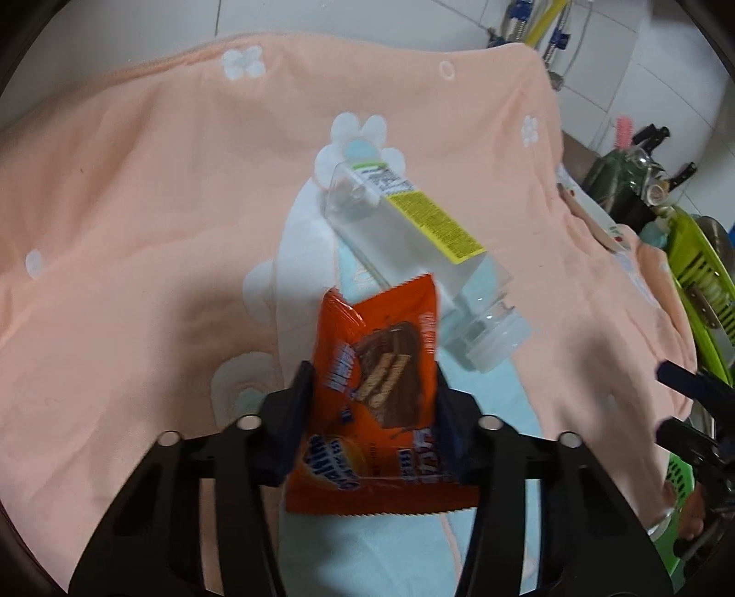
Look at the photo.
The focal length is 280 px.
If I'm looking through this camera, how far away is the peach towel at (138,207), in metres?
=> 0.141 m
Of the orange snack wrapper at (381,404) and the spot at pixel (273,143), which has the smaller depth?
=> The orange snack wrapper at (381,404)
Which sits closer to the camera, the spot at pixel (195,422) or the spot at pixel (480,269), in this frame?
=> The spot at pixel (195,422)
Report the depth value at the spot at pixel (539,224). (in metres)
=> 0.302 m
Tell me the distance from the camera to the spot at pixel (295,422). (in metres)
=> 0.084 m
